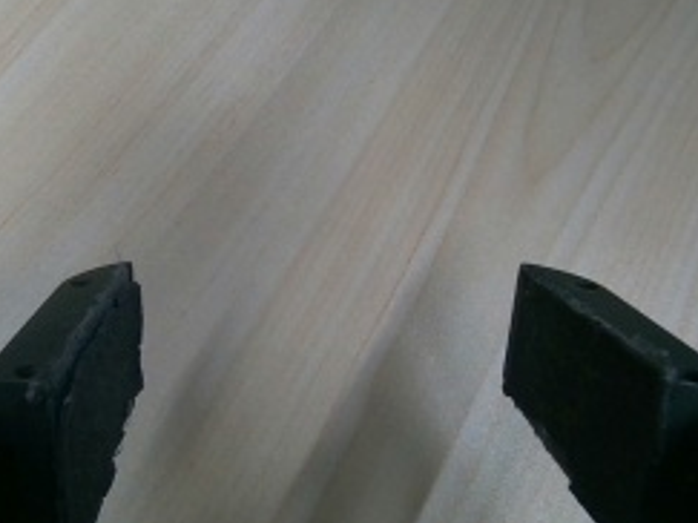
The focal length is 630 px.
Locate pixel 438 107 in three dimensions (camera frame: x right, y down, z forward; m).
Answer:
(0.021, -0.038, 0.157)

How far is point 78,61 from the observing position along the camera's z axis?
0.479 feet

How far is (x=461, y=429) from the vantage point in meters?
0.13

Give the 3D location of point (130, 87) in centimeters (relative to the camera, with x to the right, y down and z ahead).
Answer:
(-5.3, -4.2, 14.6)

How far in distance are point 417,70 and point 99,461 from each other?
0.398 ft

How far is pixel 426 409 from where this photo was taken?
132 millimetres

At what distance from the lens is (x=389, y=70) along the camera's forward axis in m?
0.16

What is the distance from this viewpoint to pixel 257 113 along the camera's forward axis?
0.488 feet

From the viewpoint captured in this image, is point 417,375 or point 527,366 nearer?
point 527,366

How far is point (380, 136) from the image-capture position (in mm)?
152

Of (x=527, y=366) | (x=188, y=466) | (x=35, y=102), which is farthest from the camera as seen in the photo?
(x=35, y=102)

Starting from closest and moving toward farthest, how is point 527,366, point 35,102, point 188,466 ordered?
point 527,366, point 188,466, point 35,102

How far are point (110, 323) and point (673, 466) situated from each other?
0.07 m

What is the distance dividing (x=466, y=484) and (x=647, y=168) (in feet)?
0.29

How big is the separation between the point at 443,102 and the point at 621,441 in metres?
0.10

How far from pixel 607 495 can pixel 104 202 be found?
4.37 inches

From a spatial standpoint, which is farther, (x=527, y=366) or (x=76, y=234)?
(x=76, y=234)

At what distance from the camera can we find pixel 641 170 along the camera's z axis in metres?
0.16

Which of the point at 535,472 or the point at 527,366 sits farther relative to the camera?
the point at 535,472

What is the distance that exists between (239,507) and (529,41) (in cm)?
13.3

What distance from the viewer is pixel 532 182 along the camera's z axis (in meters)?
0.15

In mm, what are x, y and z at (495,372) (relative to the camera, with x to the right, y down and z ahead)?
(31, 24, 137)

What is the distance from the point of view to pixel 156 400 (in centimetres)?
12.4
